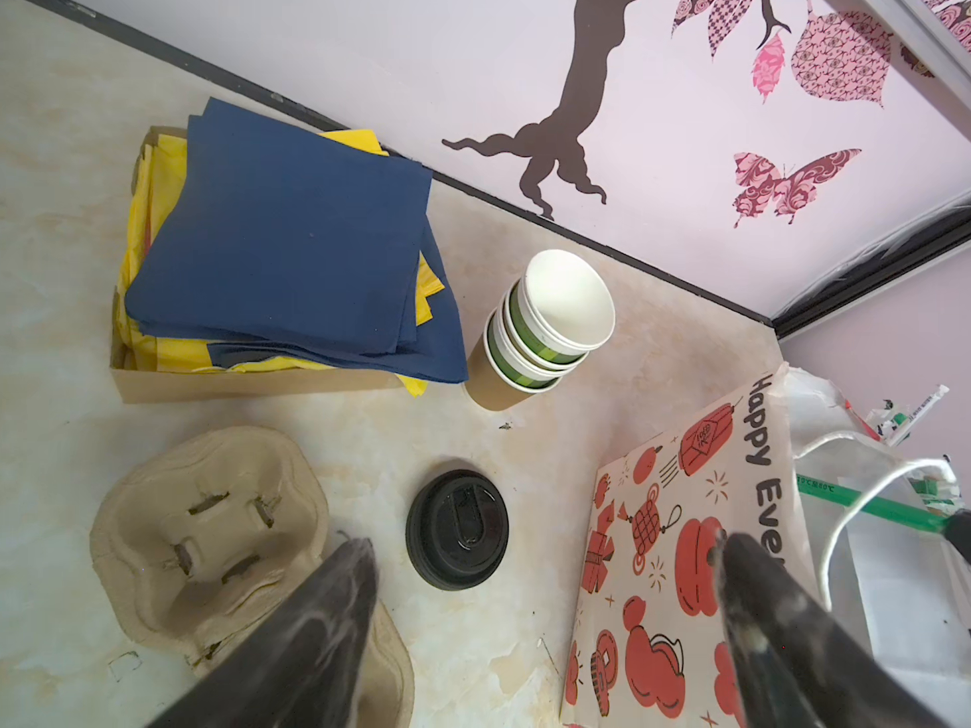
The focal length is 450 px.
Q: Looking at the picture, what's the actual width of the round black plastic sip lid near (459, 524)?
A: The real-world width of the round black plastic sip lid near (459, 524) is close to 8.6 cm.
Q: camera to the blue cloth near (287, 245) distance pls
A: The distance between the lens and the blue cloth near (287, 245) is 39.2 cm.
